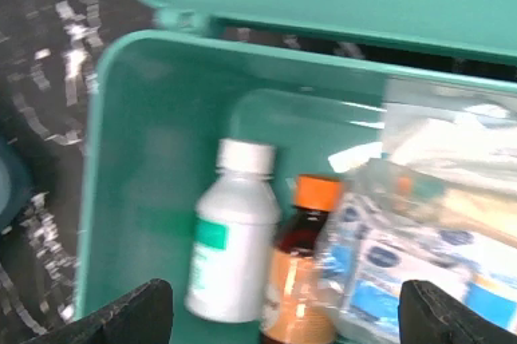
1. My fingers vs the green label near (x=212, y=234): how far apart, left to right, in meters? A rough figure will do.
left 0.04 meters
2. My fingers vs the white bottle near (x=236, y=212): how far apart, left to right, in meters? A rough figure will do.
left 0.03 meters
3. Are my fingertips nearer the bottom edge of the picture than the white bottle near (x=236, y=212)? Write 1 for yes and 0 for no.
1
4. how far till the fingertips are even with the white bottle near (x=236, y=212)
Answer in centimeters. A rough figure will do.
10 centimeters
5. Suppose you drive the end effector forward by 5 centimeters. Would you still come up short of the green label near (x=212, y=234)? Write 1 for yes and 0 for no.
1
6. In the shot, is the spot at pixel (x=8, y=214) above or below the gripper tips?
above
